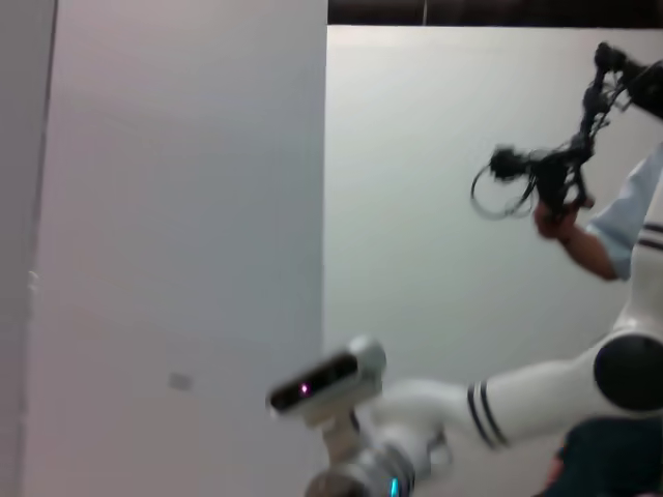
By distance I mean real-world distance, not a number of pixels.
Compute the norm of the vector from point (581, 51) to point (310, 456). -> 111.2 inches.
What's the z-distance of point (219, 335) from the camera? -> 34.9 inches.
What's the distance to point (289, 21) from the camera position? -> 37.4 inches.
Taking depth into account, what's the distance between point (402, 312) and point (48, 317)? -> 76.2 inches.
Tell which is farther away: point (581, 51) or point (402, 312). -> Point (581, 51).
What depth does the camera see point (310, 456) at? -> 35.1 inches.
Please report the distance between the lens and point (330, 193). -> 107.9 inches.
